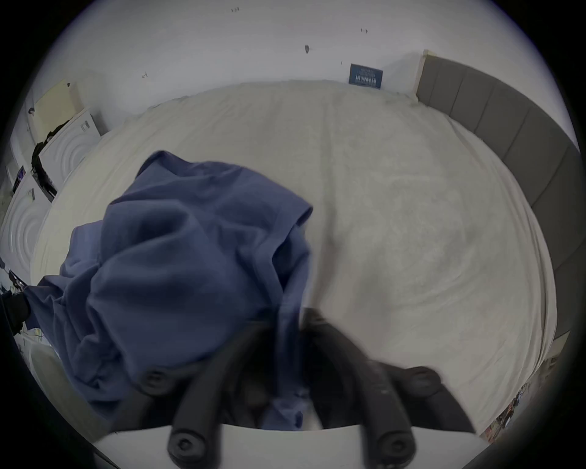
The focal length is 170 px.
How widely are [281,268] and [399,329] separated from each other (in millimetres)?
105

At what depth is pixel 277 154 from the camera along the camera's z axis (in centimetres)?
20.7

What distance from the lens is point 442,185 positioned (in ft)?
0.594

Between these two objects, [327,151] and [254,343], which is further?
[327,151]

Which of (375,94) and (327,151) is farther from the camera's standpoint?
(375,94)

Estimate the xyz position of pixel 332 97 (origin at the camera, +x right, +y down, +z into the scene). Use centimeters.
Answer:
(10.8, -37.5, 36.8)

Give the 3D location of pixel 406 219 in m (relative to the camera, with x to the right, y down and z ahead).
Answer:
(0.118, -0.016, 0.155)

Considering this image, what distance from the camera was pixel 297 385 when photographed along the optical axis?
74mm

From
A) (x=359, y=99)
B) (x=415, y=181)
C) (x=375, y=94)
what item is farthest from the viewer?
(x=375, y=94)

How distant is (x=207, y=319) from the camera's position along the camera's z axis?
10.1 cm

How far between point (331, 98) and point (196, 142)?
35.8 centimetres

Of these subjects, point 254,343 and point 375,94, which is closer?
point 254,343

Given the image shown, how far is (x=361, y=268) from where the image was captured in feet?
0.432

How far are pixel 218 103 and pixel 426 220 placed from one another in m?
0.569

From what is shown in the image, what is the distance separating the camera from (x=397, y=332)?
10.5 cm

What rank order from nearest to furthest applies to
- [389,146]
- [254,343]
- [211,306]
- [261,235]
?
[254,343], [211,306], [261,235], [389,146]

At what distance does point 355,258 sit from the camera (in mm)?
136

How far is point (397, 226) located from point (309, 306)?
0.371ft

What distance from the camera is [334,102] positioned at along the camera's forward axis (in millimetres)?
338

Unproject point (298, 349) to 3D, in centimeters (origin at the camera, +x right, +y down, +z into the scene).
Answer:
(0.3, 6.1, 8.0)

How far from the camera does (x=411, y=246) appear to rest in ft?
0.459

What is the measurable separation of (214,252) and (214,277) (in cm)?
2.0

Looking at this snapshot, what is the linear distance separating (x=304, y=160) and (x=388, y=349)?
21.2 centimetres
